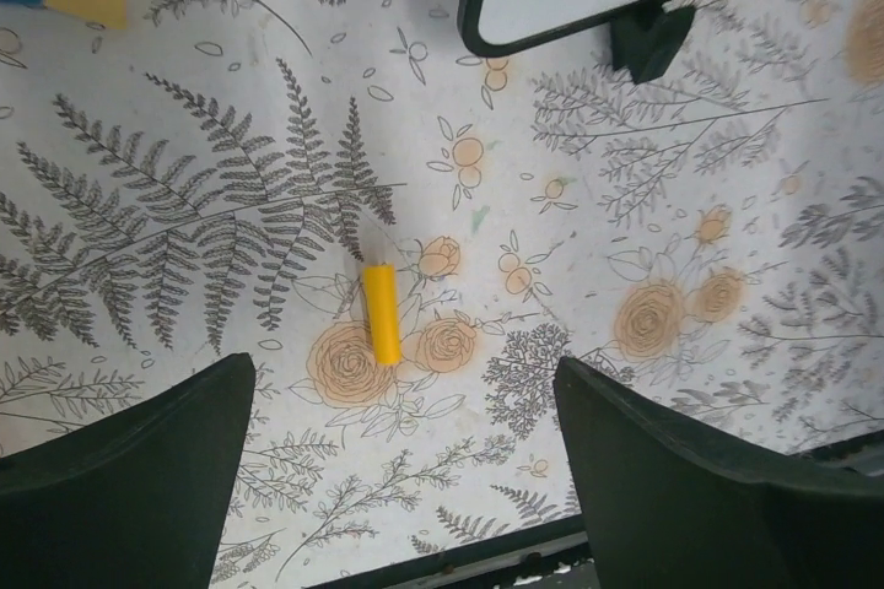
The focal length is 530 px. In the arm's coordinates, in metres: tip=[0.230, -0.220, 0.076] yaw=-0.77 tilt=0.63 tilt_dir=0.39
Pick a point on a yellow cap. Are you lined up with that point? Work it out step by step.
Yellow cap: pixel (379, 276)
Spot straight below the gripper: (362, 300)
Error right in the image ~ 0.006 m
Error up in the image ~ 0.010 m
Image right, in the arm's axes = (cos(yaw), sin(yaw)) = (cos(-0.77), sin(-0.77)) = (0.718, -0.696)
Image up, in the arm's axes = (-sin(yaw), cos(yaw)) = (0.696, 0.718)
Move = error right * image right + error up * image up = 0.006 * (0.718, -0.696) + 0.010 * (0.696, 0.718) = (0.011, 0.003) m
Target = tip + move = (0.230, -0.220) + (0.011, 0.003) = (0.241, -0.217) m
Length of the move = sqrt(0.011**2 + 0.003**2) = 0.011 m
Lined up (within 0.02 m)? 0.011 < 0.02, so yes
